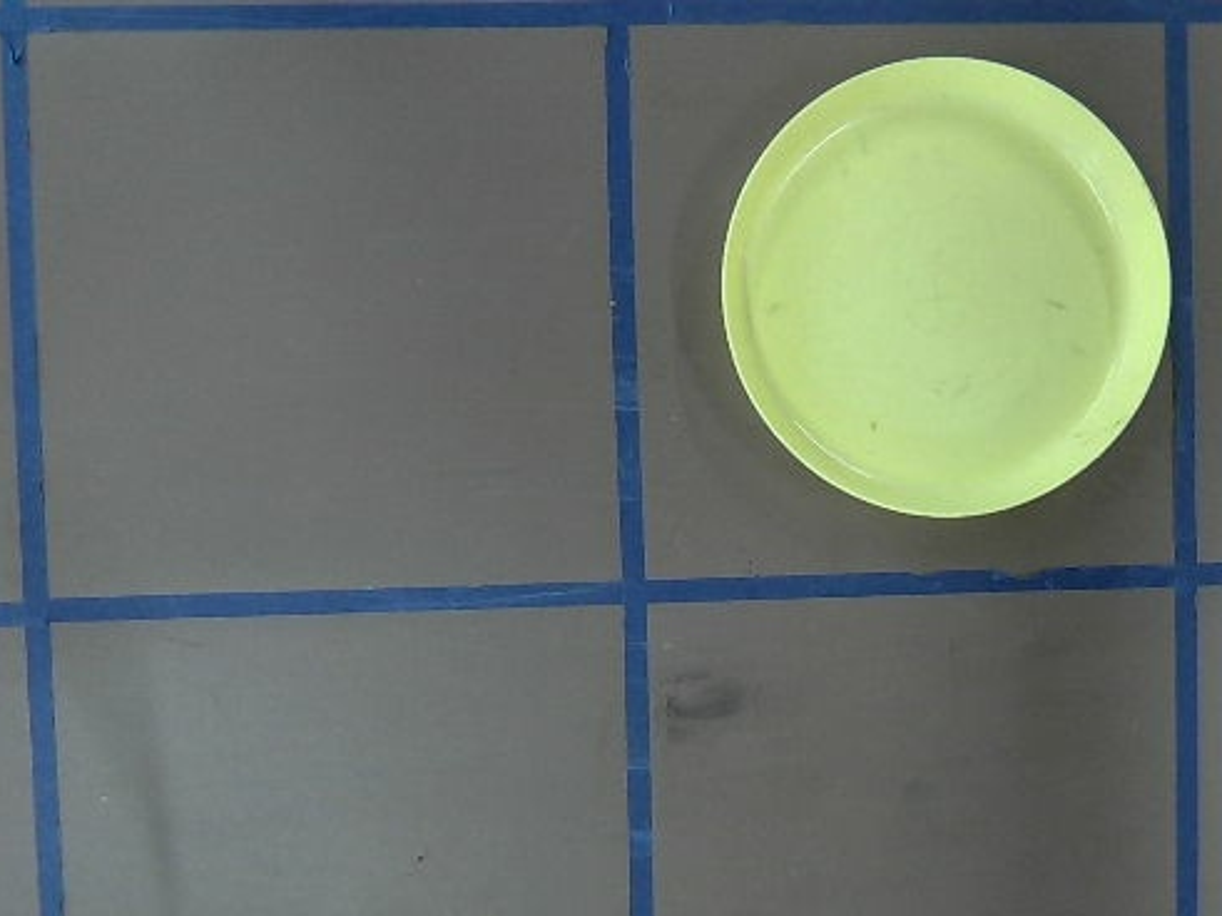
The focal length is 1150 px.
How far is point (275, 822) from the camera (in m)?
0.483
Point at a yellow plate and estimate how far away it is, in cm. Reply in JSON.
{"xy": [946, 275], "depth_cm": 48.3}
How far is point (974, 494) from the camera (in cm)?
48.1
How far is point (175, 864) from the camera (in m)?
0.482
